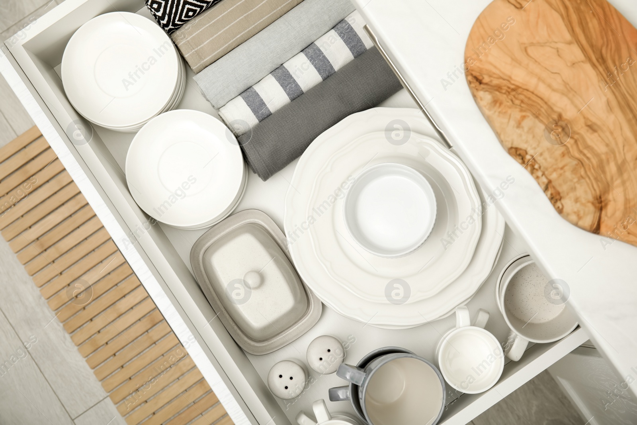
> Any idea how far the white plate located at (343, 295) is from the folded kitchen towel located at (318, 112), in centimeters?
22.5 cm
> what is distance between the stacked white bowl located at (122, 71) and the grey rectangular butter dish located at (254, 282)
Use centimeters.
31.4 cm
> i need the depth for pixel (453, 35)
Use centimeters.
37.1 cm
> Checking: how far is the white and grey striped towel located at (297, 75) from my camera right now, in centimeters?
59.2 cm
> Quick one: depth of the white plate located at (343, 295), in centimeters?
53.9 cm
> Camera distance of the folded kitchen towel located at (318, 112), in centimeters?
57.4 cm
